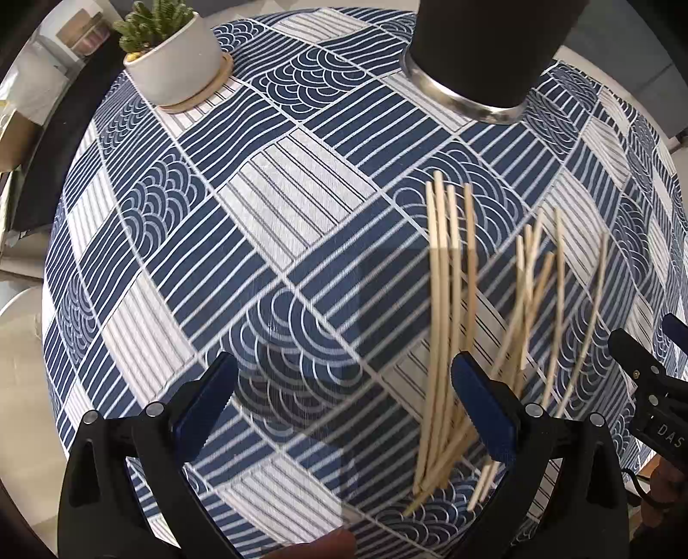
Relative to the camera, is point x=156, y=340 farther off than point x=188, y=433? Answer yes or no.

yes

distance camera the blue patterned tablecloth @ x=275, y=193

13.2 centimetres

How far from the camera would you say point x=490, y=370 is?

12.2 centimetres

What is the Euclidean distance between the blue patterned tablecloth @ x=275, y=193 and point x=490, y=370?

15.1 centimetres

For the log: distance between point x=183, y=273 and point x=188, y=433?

9.3 centimetres

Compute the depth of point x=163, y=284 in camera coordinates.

12.8 centimetres

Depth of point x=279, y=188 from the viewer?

13.3 centimetres

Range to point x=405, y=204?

13.2 centimetres

